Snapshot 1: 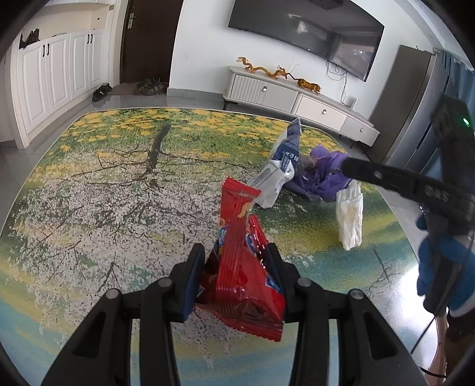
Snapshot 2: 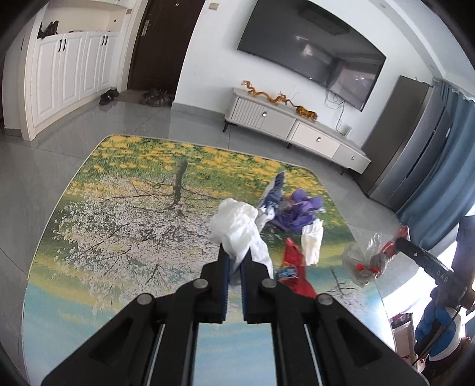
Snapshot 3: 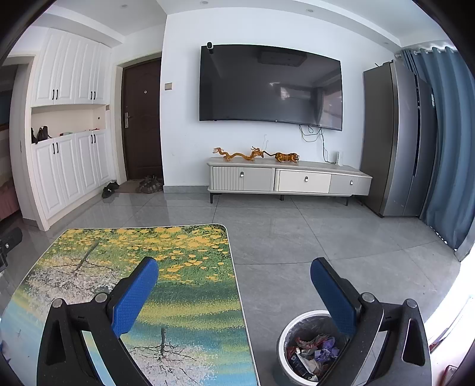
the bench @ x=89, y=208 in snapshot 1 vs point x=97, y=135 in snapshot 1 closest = The bench @ x=89, y=208 in snapshot 1
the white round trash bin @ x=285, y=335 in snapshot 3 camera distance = 0.380 meters
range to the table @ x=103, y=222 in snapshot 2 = 0.206 meters
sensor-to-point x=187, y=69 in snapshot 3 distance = 1.532 meters
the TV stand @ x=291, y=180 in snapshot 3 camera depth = 1.703 meters
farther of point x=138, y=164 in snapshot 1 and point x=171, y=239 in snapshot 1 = Point x=138, y=164 in snapshot 1
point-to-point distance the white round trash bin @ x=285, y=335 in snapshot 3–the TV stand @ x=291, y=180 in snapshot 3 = 1.511 meters
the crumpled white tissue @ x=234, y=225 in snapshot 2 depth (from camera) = 0.118 meters
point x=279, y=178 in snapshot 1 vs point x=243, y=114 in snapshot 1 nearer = Point x=279, y=178 in snapshot 1
